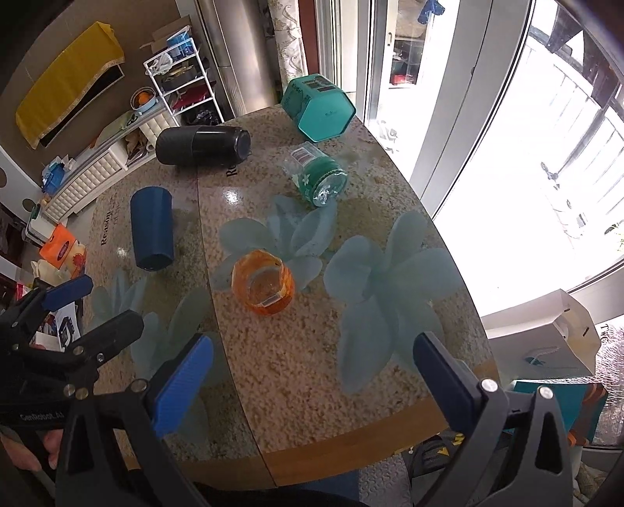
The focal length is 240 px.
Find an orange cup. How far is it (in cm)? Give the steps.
Location: (262, 287)
Edge pixels: (239, 259), (285, 307)
Size in pixels = √((285 − 239)² + (307 − 259)²) = 66 px
True size ≈ 7.7 cm
Distance = focal length × true size / size in pixels = 240 × 7.7 / 66 = 28.0 cm
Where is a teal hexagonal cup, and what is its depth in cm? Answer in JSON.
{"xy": [318, 107], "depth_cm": 32.0}
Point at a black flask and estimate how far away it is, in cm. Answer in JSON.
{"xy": [203, 146], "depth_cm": 33.5}
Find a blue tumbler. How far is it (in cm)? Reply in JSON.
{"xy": [151, 233], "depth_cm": 28.5}
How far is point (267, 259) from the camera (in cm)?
27.3
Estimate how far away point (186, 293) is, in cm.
30.9
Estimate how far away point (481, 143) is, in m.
0.461
